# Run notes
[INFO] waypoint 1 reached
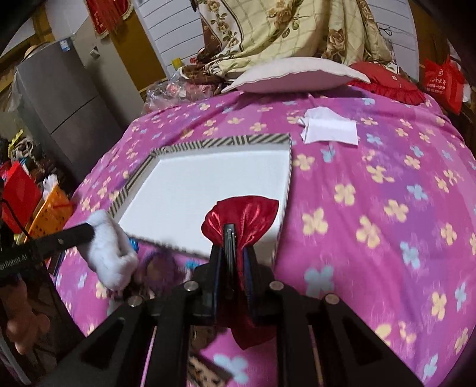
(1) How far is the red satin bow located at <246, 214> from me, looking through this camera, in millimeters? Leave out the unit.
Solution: 131
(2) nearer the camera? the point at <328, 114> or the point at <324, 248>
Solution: point at <324, 248>
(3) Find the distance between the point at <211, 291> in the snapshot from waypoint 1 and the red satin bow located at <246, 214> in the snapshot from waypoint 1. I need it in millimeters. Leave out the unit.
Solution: 66
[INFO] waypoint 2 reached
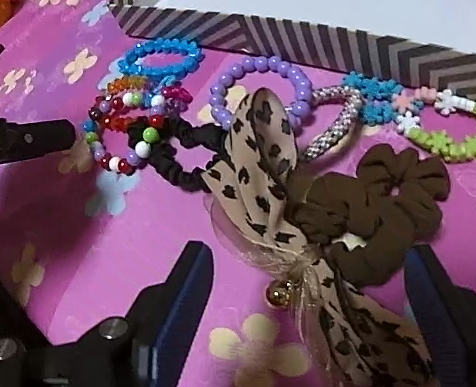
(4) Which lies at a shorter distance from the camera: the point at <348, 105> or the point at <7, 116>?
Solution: point at <348, 105>
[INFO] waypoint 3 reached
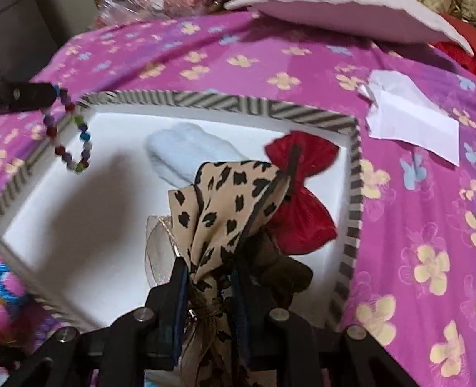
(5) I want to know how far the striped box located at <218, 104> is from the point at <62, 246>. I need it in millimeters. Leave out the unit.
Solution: 203
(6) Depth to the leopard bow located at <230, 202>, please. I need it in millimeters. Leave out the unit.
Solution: 110
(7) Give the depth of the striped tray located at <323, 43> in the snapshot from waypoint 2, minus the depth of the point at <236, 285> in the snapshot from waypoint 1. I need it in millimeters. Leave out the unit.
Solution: 96
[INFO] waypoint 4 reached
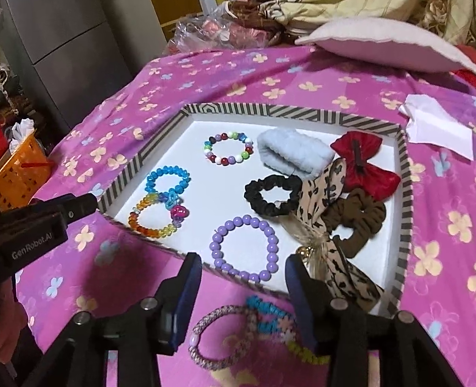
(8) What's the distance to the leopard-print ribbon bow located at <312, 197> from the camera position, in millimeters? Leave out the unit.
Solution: 197
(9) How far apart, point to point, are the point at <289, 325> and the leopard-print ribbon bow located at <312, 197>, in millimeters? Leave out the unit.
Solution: 109
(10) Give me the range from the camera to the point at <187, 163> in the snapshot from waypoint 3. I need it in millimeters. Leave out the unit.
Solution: 183
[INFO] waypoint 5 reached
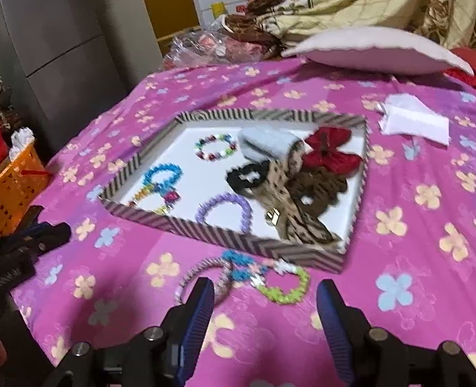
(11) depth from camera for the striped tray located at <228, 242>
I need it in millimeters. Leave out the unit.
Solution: 244
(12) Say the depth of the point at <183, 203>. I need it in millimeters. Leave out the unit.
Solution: 327
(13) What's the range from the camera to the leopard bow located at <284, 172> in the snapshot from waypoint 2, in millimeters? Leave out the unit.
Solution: 166
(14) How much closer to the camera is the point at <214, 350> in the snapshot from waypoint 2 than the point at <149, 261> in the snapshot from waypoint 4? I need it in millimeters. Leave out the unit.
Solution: 58
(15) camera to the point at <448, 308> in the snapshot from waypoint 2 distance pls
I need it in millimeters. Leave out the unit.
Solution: 78
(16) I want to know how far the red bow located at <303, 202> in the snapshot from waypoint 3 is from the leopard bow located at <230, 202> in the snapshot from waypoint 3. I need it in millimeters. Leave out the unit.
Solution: 81
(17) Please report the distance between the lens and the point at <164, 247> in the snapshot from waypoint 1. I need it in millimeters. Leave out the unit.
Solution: 237
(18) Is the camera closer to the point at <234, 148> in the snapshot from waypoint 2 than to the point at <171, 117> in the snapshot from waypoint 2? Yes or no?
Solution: yes
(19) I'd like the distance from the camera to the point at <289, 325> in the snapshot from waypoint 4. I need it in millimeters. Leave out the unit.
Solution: 155
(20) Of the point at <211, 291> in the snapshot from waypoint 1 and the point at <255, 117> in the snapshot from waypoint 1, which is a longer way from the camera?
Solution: point at <255, 117> in the snapshot from waypoint 1
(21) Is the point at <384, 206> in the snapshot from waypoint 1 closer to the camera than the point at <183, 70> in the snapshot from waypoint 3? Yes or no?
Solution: yes
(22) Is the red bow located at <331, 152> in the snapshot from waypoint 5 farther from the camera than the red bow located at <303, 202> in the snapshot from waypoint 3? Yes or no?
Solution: yes
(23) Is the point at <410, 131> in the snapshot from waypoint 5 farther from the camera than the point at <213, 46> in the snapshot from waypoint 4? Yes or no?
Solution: no
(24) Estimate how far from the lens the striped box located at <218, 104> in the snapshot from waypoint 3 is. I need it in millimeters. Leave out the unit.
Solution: 241
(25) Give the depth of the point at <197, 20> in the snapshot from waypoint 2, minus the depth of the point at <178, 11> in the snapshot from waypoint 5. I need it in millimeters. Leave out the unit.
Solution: -904
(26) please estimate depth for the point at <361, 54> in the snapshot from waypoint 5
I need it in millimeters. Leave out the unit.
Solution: 444
